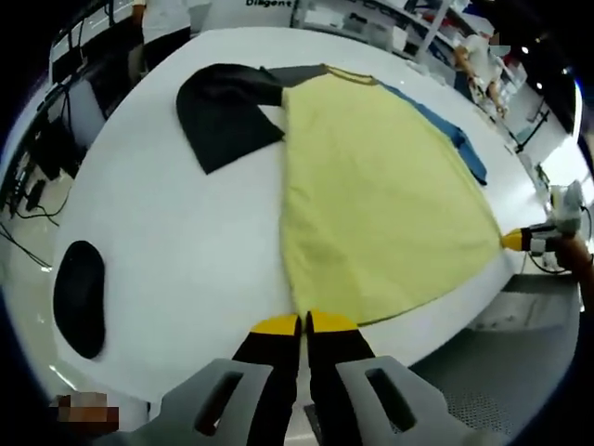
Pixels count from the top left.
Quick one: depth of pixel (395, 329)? about 12.8 centimetres
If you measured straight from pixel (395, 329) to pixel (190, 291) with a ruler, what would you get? about 15.8 centimetres
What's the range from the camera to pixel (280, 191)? about 16.3 centimetres
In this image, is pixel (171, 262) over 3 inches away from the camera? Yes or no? yes
